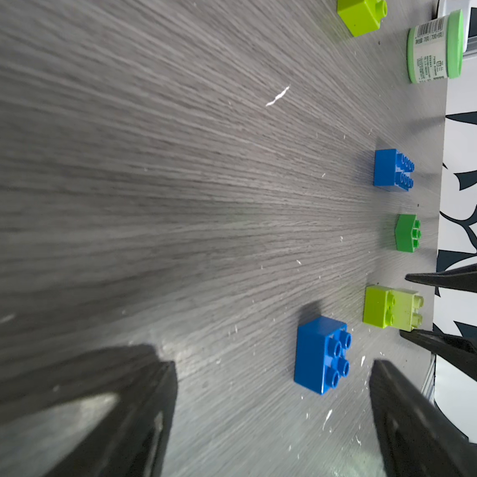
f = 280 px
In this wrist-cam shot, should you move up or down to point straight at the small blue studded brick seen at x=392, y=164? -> Up
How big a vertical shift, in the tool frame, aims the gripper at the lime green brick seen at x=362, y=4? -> 0.122 m up
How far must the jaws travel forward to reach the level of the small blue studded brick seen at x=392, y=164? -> Approximately 0.183 m
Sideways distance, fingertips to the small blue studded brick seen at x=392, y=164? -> 0.113 m right
